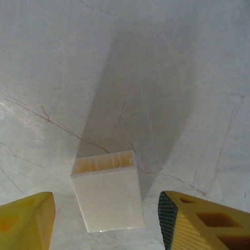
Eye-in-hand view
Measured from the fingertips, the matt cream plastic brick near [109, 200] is 0.8 cm away.
